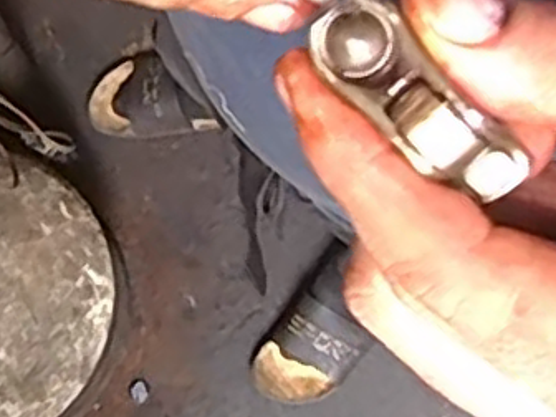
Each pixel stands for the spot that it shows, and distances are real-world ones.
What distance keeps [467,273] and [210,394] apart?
3.971 feet

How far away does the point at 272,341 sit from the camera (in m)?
1.326

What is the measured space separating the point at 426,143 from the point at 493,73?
15mm

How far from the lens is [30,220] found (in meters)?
1.108

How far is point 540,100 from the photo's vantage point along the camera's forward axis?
155 mm

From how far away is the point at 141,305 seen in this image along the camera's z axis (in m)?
1.339

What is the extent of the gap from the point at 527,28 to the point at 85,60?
1315 mm

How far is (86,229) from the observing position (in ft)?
3.784

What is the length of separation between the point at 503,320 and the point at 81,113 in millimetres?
1292

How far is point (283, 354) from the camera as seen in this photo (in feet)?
4.324

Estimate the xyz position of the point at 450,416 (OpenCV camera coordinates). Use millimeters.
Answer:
(238, 289, 1354)

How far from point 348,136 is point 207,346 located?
121.3 cm

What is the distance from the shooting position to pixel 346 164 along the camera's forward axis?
0.158 meters

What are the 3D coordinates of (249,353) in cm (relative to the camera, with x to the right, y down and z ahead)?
(-4.3, 20.5, 134.5)

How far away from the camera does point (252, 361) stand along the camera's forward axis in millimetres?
1331

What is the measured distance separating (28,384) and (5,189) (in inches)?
9.18

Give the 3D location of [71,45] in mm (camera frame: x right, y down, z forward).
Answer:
(-314, -248, 1414)

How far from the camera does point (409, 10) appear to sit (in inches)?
6.05
